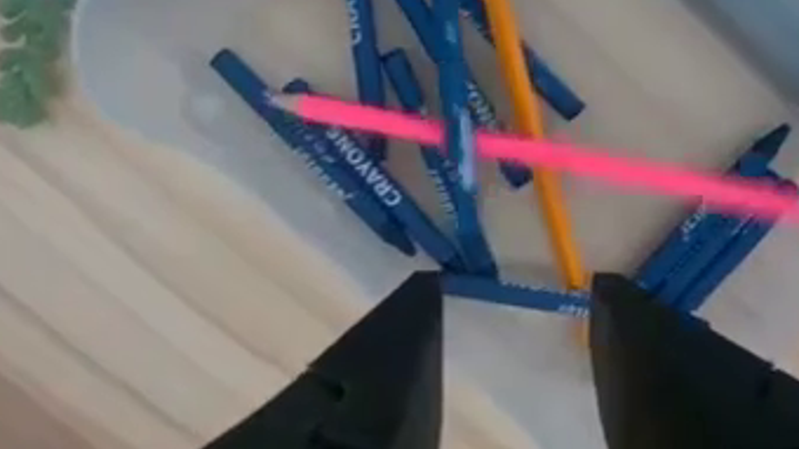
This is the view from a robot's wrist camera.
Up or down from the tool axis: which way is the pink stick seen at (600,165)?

down

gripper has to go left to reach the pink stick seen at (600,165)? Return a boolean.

false

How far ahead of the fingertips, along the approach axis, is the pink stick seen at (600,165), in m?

0.134 metres

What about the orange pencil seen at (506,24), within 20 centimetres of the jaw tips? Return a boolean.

true

